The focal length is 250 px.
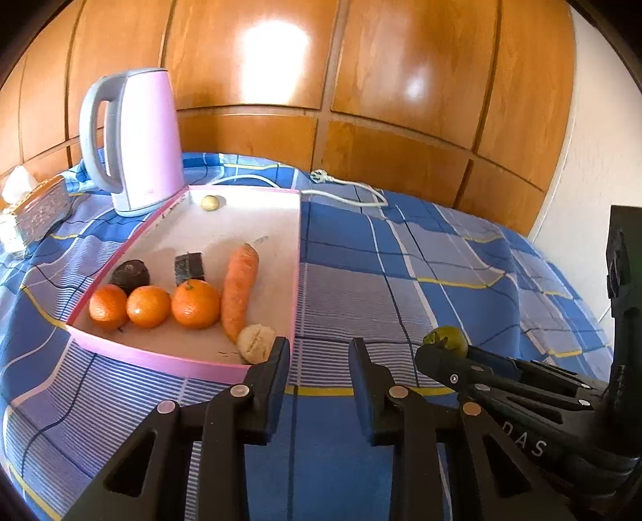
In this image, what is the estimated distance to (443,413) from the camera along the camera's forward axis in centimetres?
7.0

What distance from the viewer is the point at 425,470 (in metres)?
0.04

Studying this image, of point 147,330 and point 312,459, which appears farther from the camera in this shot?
point 147,330

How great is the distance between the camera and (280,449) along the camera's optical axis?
0.12m

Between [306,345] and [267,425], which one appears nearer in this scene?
[267,425]

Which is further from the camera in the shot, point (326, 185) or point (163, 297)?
point (326, 185)

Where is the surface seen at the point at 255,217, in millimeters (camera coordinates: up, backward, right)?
(86, -332, -89)

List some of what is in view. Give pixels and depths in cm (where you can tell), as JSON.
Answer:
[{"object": "carrot", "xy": [239, 291], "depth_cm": 18.5}, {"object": "dark cut chunk", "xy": [189, 267], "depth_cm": 18.5}, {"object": "tissue box", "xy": [34, 204]}, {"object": "wooden panels", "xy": [361, 80], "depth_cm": 38.1}, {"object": "pink kettle", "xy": [139, 140], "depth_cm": 24.3}]

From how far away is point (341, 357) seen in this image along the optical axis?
0.600 feet

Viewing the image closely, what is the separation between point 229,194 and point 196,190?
0.06 meters

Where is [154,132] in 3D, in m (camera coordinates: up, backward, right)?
(0.216, -0.255, -0.243)

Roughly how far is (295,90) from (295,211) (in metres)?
0.29

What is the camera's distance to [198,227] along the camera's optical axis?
0.29m

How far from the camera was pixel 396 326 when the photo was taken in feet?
0.72

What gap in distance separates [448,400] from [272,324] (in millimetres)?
157

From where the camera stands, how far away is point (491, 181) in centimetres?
51.8

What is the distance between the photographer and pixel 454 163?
1.628ft

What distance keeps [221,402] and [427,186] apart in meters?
0.62
